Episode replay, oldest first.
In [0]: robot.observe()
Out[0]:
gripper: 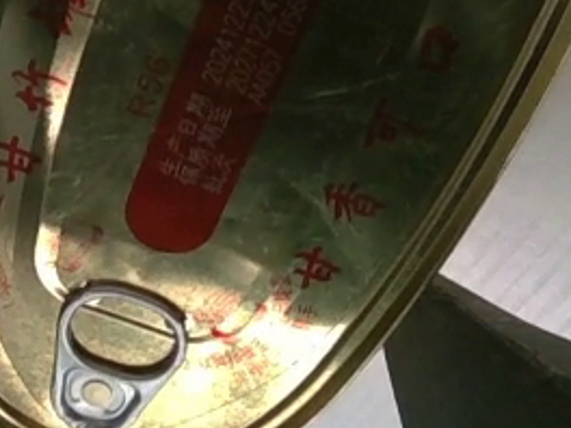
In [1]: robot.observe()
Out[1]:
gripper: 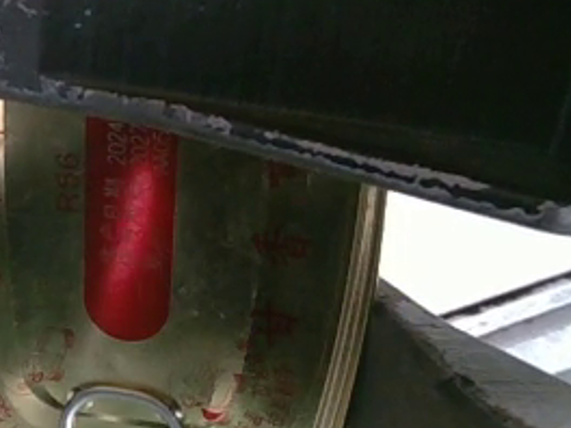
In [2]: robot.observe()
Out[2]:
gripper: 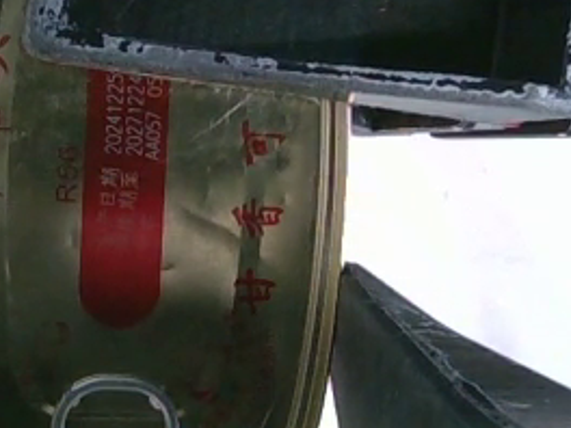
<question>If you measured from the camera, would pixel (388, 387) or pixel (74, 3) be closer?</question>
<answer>pixel (388, 387)</answer>
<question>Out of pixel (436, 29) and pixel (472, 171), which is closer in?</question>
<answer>pixel (436, 29)</answer>
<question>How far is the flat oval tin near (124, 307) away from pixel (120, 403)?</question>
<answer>1.5 cm</answer>
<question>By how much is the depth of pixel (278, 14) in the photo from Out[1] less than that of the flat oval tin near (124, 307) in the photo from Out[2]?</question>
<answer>3.6 cm</answer>
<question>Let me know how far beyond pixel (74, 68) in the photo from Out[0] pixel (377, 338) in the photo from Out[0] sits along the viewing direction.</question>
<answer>2.3 cm</answer>
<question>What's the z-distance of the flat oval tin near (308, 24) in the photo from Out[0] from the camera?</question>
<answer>10.9 cm</answer>
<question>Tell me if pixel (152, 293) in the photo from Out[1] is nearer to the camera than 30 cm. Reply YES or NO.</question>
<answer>YES</answer>
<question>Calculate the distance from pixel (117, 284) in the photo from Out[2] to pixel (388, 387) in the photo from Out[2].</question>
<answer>5.7 cm</answer>
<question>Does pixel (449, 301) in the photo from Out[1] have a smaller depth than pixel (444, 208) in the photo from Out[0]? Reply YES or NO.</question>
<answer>NO</answer>
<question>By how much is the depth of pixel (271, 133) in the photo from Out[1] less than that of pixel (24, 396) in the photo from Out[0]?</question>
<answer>3.8 cm</answer>
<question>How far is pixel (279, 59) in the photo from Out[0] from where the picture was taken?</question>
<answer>11.2 cm</answer>
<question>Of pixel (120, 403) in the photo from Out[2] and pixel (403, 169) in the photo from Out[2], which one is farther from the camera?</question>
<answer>pixel (403, 169) in the photo from Out[2]</answer>
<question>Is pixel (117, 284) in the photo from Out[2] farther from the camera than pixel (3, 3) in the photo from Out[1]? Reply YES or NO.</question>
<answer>YES</answer>
